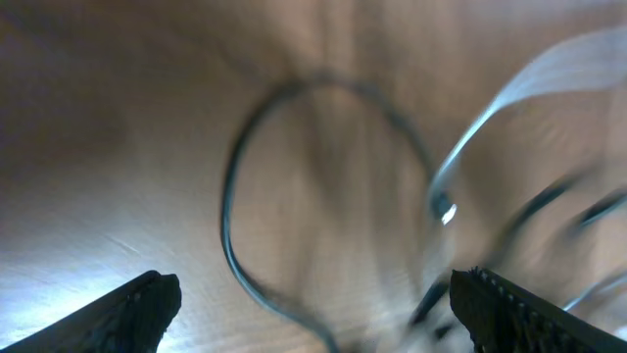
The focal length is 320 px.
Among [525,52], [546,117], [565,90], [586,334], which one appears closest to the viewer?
[586,334]

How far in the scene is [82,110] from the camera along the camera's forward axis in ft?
0.42

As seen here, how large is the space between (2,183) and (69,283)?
0.05 metres

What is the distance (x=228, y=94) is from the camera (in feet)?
0.53

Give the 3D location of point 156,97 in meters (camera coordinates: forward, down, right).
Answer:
(0.143, -0.036, -0.072)

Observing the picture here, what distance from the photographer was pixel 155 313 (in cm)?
8.7

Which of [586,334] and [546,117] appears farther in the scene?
[546,117]

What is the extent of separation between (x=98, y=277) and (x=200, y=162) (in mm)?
66

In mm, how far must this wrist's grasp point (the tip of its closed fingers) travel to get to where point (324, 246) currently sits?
116

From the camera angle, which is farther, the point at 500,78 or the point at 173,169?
the point at 500,78

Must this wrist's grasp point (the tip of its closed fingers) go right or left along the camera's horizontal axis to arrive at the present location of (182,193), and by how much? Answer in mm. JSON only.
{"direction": "left", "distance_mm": 63}

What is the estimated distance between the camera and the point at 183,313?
15.8cm

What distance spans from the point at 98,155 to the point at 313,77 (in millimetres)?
120

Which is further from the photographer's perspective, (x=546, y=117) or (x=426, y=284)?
(x=546, y=117)

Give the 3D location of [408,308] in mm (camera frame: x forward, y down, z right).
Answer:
(273, 114, 79)

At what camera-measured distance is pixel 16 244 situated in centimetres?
11.8

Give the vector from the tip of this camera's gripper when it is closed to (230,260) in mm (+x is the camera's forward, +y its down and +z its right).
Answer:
(76, 11, -45)

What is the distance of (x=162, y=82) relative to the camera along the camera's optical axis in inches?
5.66

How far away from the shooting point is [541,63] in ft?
1.34

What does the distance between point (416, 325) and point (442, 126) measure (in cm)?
17.8

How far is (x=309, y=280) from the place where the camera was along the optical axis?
0.672ft

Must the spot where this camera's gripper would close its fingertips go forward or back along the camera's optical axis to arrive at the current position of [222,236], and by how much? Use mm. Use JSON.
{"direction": "forward", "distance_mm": 72}

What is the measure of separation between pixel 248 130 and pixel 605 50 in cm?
74.1

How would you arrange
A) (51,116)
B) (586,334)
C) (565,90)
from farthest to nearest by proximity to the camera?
(565,90) > (51,116) > (586,334)

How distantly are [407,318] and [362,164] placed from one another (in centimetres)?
14.7

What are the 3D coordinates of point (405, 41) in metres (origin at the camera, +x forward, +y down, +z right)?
(0.242, -0.103, 0.068)

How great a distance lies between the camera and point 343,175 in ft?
0.70
